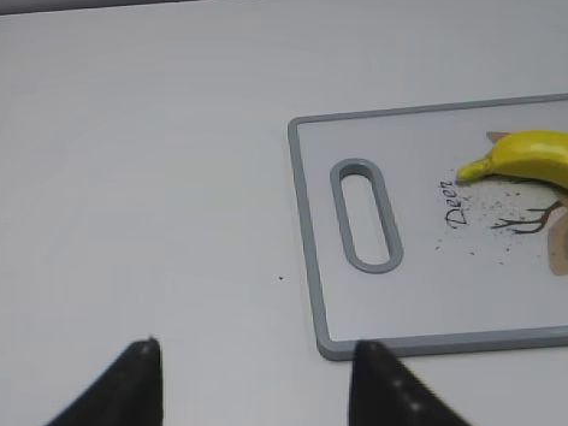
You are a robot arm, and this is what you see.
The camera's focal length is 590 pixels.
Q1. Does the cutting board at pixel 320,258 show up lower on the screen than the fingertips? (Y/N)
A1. N

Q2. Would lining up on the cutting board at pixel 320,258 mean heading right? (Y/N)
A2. Y

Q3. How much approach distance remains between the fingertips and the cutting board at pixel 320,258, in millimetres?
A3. about 281 millimetres

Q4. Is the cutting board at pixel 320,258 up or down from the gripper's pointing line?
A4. down

